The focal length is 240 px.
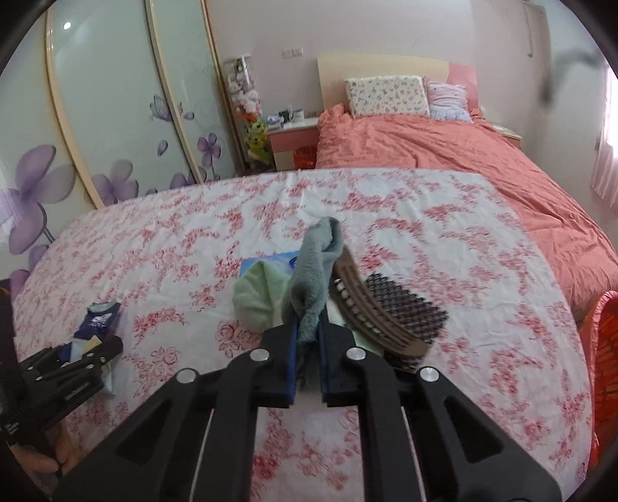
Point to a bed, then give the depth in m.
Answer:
(444,155), 1.009 m

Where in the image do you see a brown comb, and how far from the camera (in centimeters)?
(367,309), 15.8 centimeters

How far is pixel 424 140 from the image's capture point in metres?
1.157

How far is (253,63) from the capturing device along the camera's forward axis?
1598 millimetres

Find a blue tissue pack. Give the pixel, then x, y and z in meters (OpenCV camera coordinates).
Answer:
[286,261], at (-0.018, 0.008, 0.205)

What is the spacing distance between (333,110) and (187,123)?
3.620 feet

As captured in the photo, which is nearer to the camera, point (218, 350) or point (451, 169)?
point (218, 350)

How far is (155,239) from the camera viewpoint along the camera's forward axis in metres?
0.306

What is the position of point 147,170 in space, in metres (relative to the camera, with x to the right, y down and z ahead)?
(-0.894, -0.461, 1.050)

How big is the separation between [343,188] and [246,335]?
234mm

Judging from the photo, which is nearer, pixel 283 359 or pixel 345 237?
pixel 283 359

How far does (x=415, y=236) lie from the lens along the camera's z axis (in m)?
0.235

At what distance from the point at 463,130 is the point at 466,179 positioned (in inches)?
59.83

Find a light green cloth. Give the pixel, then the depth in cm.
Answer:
[257, 297], 16.8 cm

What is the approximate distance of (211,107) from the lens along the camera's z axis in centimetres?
160.8

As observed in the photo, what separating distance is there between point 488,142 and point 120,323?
189.4cm

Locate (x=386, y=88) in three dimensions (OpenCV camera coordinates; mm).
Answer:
(627, -1314, 1492)

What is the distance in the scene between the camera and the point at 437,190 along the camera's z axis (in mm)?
294

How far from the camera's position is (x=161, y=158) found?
1.155 meters

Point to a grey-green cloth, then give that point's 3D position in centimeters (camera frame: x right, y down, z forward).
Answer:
[317, 270], at (0.5, 0.9, 11.9)

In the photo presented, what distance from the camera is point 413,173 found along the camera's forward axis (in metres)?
0.336

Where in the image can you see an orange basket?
[605, 348]

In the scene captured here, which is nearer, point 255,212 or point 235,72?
point 255,212
